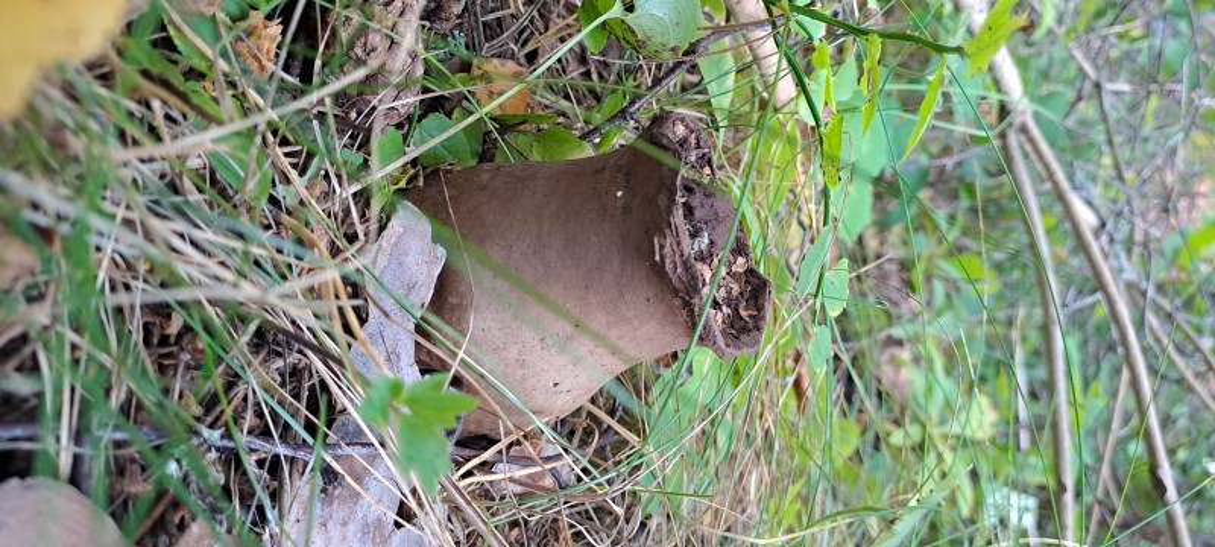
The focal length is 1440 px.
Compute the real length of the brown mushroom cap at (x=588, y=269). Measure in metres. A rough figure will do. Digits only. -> 0.09
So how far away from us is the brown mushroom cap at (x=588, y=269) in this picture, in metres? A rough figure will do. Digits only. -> 0.39
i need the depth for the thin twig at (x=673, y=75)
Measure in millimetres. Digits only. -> 473
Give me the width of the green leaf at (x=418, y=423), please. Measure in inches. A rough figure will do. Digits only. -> 1
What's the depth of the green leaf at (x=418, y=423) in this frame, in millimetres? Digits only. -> 322
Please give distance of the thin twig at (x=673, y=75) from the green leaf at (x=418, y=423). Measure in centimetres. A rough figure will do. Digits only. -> 19
